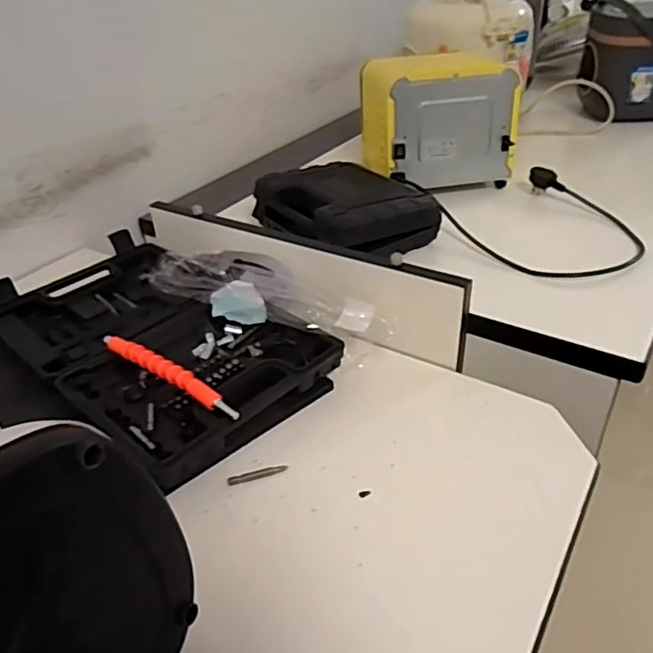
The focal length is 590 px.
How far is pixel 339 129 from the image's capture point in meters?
1.176

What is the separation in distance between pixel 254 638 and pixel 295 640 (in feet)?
0.084

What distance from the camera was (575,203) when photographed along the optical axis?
81.0cm

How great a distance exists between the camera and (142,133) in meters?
0.843

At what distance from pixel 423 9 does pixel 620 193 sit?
0.488m

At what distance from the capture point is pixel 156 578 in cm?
30.8

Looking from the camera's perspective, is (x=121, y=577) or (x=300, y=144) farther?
(x=300, y=144)

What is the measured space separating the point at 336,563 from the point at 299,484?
0.076m

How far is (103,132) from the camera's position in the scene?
797mm

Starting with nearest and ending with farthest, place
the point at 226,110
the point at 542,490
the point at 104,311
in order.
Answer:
the point at 542,490, the point at 104,311, the point at 226,110

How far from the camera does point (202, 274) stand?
0.593 meters

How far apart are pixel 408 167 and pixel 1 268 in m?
0.549

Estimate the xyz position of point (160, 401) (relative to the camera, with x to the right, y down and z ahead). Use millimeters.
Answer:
(-141, 64, 497)

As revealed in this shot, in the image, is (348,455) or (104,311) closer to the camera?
(348,455)

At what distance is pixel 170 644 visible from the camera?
320mm

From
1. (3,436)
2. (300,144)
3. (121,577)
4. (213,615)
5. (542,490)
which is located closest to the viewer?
(3,436)

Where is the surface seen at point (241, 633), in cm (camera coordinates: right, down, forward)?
(-5.2, 18.6, 35.5)

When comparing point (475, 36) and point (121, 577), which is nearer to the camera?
point (121, 577)

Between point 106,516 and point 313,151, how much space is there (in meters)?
0.968

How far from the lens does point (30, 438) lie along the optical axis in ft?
0.850

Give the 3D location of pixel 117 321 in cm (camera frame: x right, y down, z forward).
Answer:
(-22.2, -0.6, 62.2)

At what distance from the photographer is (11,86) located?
2.366 ft

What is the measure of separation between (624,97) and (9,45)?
975 mm
